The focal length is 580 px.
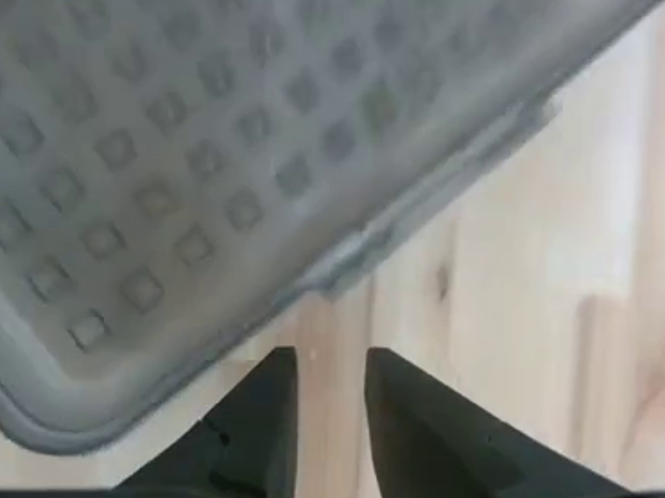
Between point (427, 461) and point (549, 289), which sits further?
point (549, 289)

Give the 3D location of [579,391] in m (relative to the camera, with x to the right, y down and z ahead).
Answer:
(0.084, 0.049, 0.204)

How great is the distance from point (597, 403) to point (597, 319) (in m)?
0.029

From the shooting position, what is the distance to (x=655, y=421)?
215mm

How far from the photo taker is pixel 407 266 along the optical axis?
0.184 metres

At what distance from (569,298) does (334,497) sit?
0.102m

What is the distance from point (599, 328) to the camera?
0.207 metres

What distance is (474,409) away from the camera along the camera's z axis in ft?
0.264

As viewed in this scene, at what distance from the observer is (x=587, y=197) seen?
0.206 meters

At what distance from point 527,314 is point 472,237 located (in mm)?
33

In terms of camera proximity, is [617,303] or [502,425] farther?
[617,303]

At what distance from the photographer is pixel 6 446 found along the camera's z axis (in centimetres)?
14.6

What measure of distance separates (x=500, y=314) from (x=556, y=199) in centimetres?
4.3

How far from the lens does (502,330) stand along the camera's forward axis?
0.195 m

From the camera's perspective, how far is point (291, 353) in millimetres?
102

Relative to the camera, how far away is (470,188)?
0.627 ft

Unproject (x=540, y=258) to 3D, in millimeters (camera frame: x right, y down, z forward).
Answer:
(68, 4, 200)

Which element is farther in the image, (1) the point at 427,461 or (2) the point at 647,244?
(2) the point at 647,244

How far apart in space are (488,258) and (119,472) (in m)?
0.130

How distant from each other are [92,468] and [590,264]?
0.564ft

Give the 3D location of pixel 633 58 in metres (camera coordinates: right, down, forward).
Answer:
(0.103, -0.066, 0.213)
